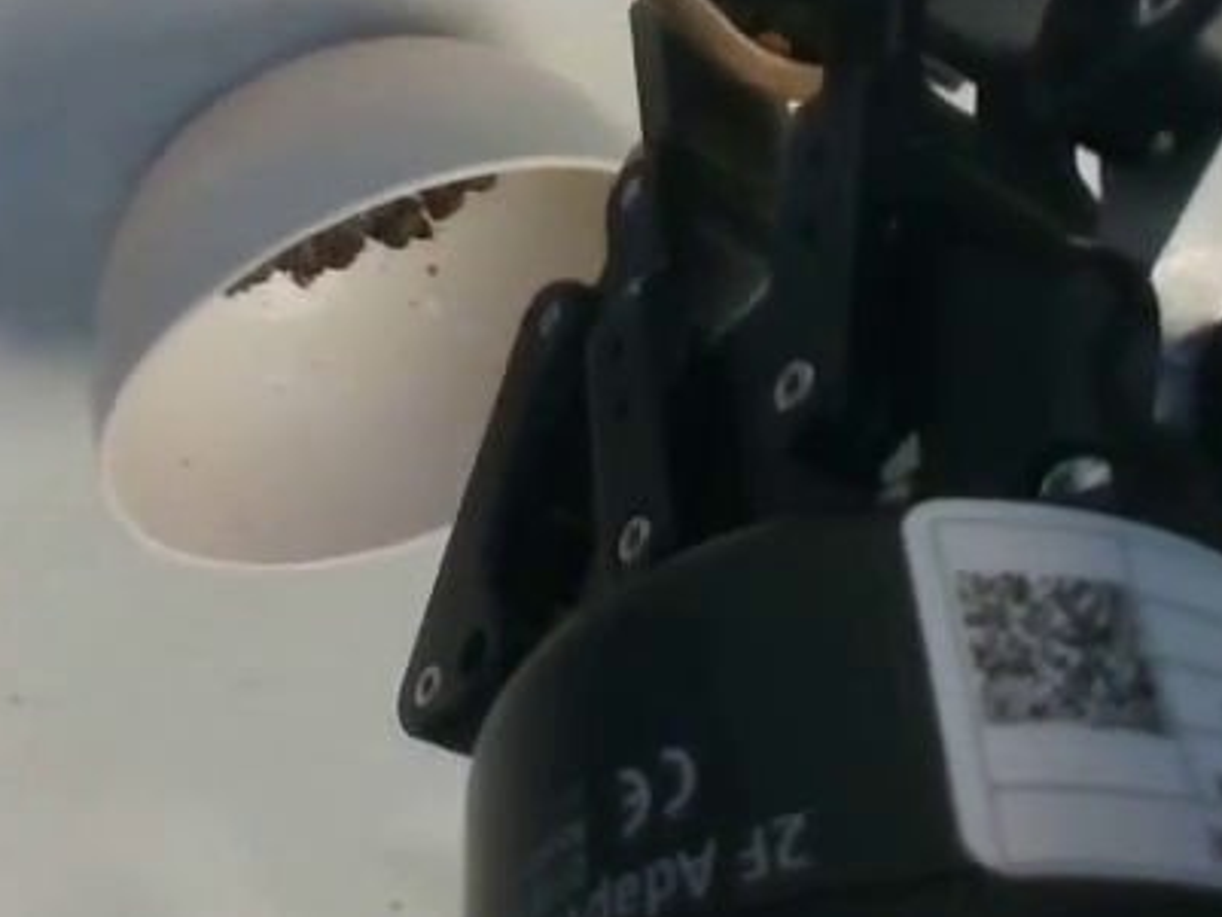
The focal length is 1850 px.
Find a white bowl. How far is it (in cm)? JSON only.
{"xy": [284, 424], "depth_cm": 38.1}
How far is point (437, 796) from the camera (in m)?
0.672
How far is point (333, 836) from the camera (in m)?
0.661
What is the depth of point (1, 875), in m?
0.573
